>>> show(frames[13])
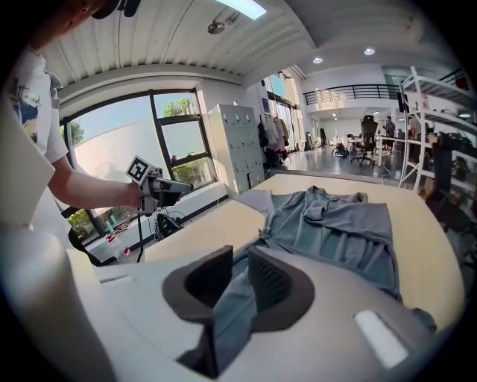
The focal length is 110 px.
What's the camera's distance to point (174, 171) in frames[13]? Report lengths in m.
2.05 m
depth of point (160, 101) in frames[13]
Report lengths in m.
1.53 m
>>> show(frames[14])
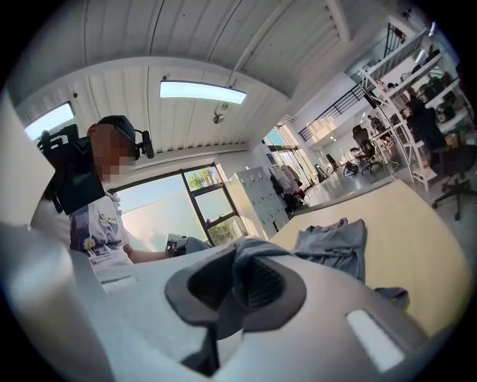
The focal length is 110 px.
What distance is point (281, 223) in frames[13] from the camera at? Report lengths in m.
0.35 m
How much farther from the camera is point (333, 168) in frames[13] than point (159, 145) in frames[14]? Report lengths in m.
0.34 m
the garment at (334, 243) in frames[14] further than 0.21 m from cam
yes
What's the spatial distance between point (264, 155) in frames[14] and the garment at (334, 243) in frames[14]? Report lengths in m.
3.89 m
